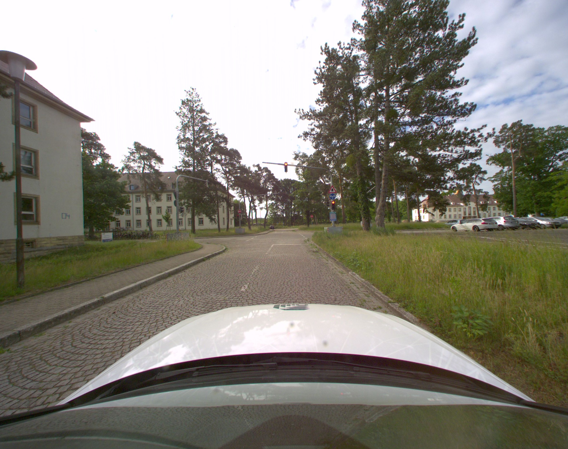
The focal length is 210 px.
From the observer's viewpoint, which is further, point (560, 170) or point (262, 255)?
point (560, 170)

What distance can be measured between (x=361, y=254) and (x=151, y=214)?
219ft

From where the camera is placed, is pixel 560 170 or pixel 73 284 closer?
pixel 73 284

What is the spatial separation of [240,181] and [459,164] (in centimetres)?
3181

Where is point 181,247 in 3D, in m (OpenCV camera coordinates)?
(-6.44, 1.48, 12.93)

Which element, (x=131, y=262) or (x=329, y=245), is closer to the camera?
(x=131, y=262)

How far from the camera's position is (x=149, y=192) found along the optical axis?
5103cm

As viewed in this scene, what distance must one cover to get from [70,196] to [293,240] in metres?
20.1

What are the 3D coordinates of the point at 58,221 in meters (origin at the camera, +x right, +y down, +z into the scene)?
(-19.10, -0.12, 17.71)

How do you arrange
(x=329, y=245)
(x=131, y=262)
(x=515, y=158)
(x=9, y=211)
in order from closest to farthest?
(x=131, y=262), (x=329, y=245), (x=9, y=211), (x=515, y=158)

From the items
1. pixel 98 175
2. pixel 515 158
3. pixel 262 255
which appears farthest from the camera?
pixel 515 158

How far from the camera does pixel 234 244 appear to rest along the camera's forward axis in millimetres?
18940

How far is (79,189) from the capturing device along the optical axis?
19578 millimetres

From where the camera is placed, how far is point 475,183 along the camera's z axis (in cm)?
7654

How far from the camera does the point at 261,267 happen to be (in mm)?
7591

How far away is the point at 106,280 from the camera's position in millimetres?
6086

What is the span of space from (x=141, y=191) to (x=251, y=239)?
42.5 m

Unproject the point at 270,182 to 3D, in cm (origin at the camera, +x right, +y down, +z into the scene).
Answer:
(-517, -1229, 6448)

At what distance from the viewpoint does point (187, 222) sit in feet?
196

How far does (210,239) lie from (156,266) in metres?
18.1

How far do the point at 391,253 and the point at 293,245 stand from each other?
9.98 metres

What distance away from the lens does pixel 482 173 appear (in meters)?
76.9

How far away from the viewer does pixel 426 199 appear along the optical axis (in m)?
42.2
